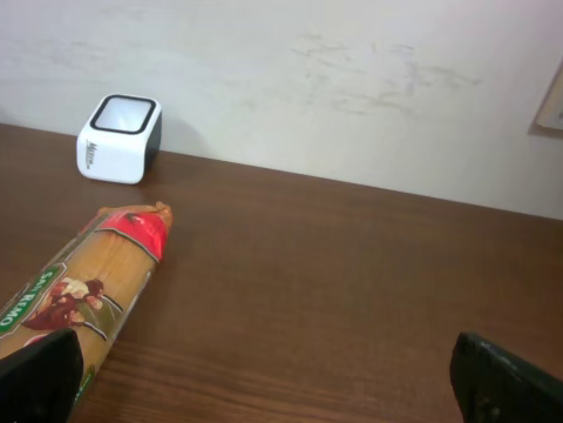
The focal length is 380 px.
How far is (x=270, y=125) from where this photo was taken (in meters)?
0.601

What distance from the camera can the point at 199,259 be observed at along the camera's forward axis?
15.63 inches

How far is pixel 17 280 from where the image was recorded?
327mm

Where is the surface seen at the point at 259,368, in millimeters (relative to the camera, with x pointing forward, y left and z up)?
(292, 17, -120)

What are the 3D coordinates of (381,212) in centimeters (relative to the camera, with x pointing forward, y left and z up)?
(56.0, -14.5, -0.1)

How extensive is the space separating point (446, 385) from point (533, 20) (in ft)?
1.596

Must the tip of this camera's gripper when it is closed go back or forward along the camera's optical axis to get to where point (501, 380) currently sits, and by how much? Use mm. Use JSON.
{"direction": "back", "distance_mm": 18}

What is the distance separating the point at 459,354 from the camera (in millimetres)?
94

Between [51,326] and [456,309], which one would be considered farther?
[456,309]

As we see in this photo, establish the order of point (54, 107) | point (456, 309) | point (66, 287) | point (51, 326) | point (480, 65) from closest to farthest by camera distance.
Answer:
point (51, 326) < point (66, 287) < point (456, 309) < point (480, 65) < point (54, 107)

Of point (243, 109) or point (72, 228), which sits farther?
point (243, 109)

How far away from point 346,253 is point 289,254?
0.071m

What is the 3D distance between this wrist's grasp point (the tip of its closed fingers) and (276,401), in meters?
0.203

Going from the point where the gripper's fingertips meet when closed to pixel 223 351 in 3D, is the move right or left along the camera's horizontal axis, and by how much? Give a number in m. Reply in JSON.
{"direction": "left", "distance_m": 0.042}

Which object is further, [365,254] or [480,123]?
[480,123]

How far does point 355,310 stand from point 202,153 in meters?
0.384

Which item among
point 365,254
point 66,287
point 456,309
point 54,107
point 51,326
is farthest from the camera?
point 54,107

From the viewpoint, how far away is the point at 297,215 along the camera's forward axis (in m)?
0.509

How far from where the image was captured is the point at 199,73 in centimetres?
57.0

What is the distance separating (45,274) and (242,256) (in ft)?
0.616

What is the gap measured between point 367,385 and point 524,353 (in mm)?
170

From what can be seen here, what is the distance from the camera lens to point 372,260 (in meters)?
0.448

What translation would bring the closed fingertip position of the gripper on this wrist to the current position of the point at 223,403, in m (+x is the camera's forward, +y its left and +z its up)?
(0.167, 0.036, -0.098)

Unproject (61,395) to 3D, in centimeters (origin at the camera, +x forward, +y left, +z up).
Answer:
(8.4, 5.0, -4.2)

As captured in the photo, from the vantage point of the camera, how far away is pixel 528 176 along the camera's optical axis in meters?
0.614

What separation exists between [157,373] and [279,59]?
0.449 meters

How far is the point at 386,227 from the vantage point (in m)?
0.523
